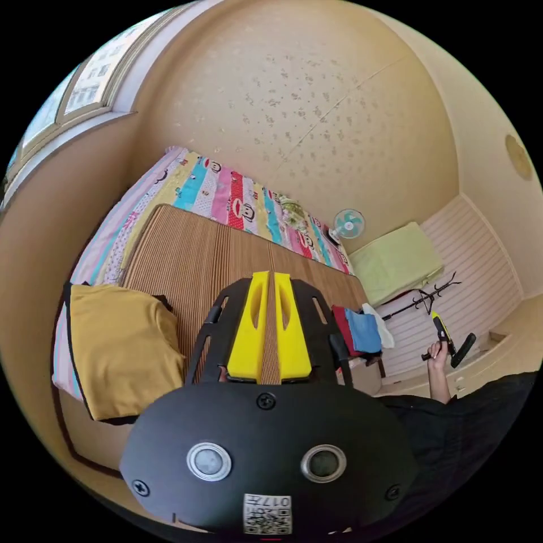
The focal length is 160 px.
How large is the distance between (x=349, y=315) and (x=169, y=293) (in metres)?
1.152

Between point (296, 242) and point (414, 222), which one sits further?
point (414, 222)

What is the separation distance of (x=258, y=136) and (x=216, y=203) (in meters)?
0.809

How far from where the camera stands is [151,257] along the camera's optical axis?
56.5 centimetres

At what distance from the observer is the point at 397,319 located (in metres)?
2.191

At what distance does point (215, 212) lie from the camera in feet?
3.064

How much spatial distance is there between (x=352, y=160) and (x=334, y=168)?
23.0cm

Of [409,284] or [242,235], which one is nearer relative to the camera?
[242,235]

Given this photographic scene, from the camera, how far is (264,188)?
59.73 inches

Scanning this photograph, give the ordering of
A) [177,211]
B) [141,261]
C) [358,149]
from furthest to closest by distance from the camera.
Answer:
[358,149] > [177,211] > [141,261]

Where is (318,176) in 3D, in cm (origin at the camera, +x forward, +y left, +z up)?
(149.2, -47.3, 108.3)

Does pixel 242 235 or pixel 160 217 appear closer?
pixel 160 217

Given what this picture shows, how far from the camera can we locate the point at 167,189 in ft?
2.531

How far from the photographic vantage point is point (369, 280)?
7.827 ft

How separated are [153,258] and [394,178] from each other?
8.317ft

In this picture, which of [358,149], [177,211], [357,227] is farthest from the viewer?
[357,227]

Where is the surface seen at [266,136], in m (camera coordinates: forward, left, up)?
(1.104, 0.082, 1.256)

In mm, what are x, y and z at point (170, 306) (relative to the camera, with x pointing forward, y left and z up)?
(522, 398, -114)

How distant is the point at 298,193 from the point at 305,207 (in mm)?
224

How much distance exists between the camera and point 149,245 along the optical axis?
1.885ft

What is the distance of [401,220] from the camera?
2.055 meters

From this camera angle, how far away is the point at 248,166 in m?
1.337

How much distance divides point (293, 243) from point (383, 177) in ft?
4.990
